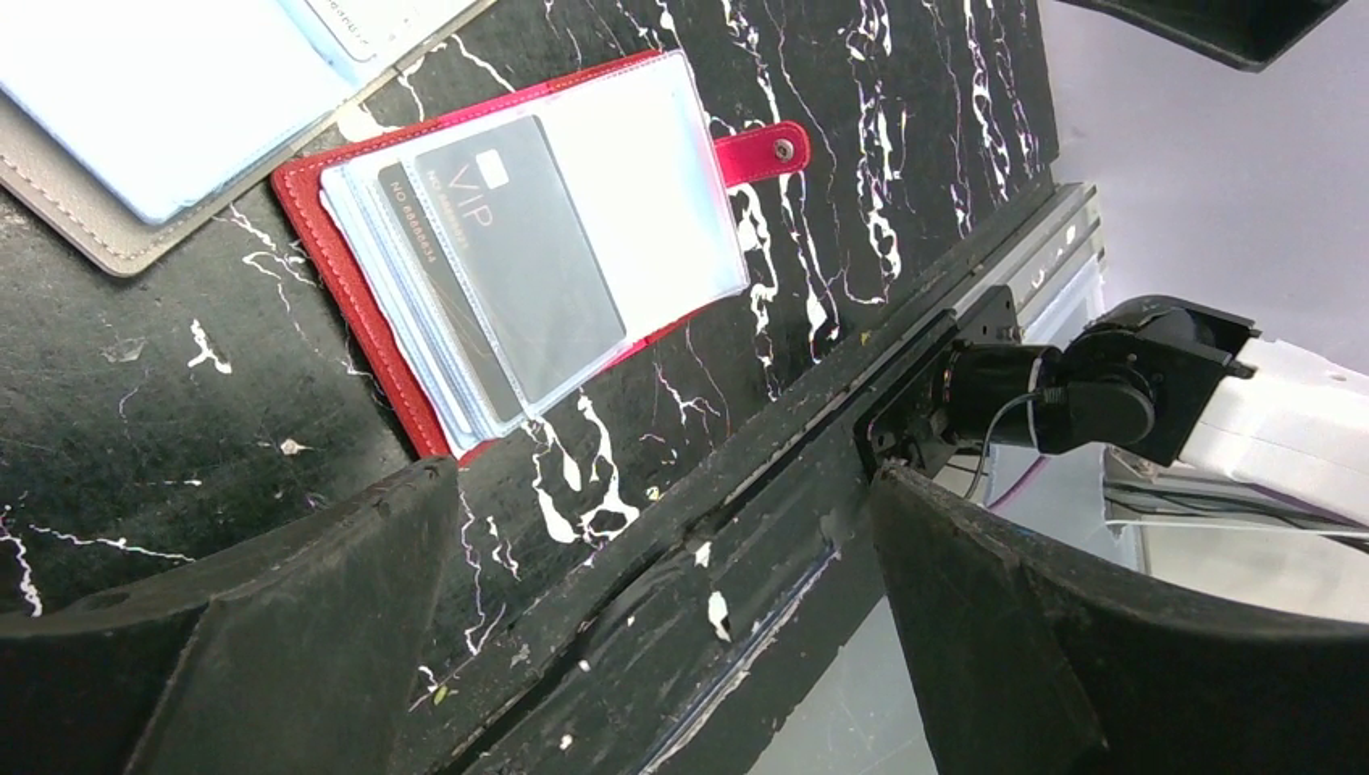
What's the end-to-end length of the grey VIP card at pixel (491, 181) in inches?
Roughly 3.3 inches.
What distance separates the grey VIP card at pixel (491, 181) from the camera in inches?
8.8 inches.
